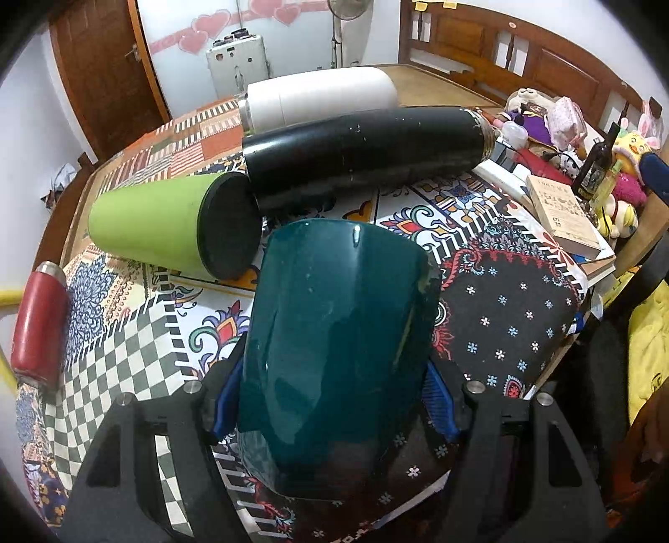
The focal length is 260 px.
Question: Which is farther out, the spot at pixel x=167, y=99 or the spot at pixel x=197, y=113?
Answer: the spot at pixel x=167, y=99

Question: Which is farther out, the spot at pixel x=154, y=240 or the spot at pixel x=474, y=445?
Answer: the spot at pixel x=154, y=240

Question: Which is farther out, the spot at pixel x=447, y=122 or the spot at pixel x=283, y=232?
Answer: the spot at pixel x=447, y=122

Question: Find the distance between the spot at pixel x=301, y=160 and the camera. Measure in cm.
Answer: 14.4cm

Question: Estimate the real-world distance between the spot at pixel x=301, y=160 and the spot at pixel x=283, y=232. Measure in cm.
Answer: 8.2cm

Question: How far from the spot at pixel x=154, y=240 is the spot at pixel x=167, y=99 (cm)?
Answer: 201.6cm

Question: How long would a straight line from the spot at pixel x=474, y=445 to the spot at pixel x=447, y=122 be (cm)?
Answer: 19.6cm

